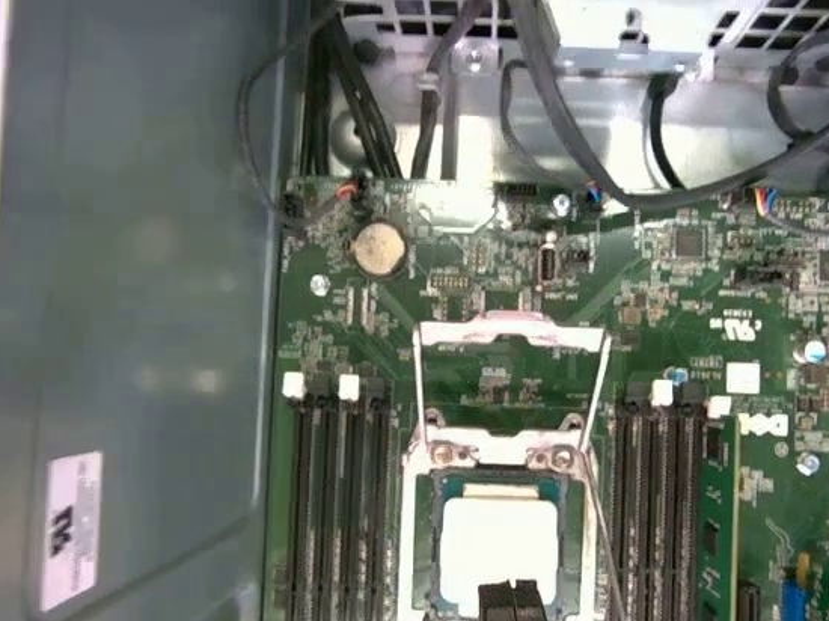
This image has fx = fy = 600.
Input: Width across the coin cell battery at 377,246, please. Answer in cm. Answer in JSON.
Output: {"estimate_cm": 2.2}
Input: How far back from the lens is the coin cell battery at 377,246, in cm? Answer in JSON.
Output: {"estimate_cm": 23.2}
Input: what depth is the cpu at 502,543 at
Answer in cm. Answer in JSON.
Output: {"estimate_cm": 22.3}
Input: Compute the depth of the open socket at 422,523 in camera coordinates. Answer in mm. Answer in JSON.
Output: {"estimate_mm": 231}
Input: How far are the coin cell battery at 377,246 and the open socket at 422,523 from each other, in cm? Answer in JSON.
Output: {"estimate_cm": 10.9}
